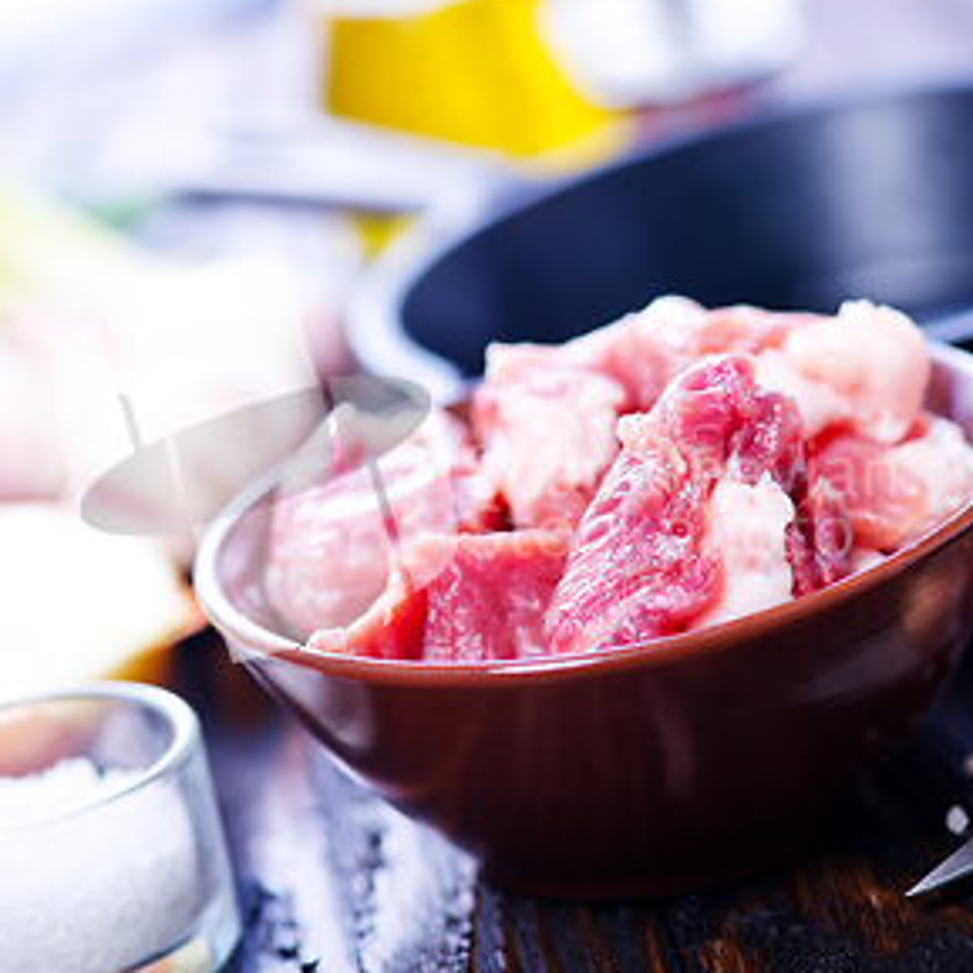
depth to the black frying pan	24.3 in
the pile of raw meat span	4.7 in
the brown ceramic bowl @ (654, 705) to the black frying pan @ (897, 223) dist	10.4 in
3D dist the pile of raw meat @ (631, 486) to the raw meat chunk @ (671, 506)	0.3 in
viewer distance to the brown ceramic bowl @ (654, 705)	15.2 in
